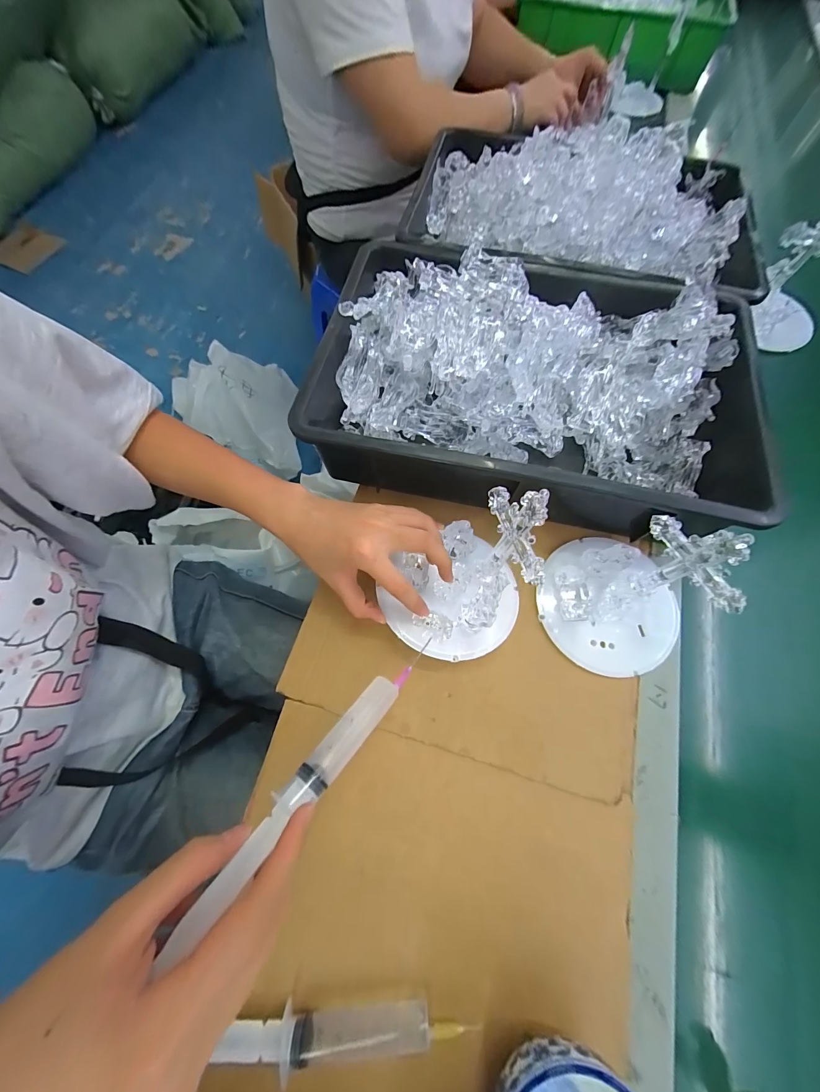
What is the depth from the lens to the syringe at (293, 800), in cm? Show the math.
Opposite edges: (408, 666), (151, 977)
Physical span across the view: about 25.2 cm
Span in pixels = sqrt((408 - 151)^2 + (977 - 666)^2) = 403 px
Focal length: about 350 px
Depth = focal length * physical span / span in pixels = 350 * 25.2 / 403 = 21.9 cm
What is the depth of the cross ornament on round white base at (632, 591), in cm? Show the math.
Opposite edges: (536, 607), (753, 540)
Physical span across the view: about 18.4 cm
Span in pixels = sqrt((753 - 536)^2 + (607 - 540)^2) = 227 px
Depth = focal length * physical span / span in pixels = 350 * 18.4 / 227 = 28.4 cm
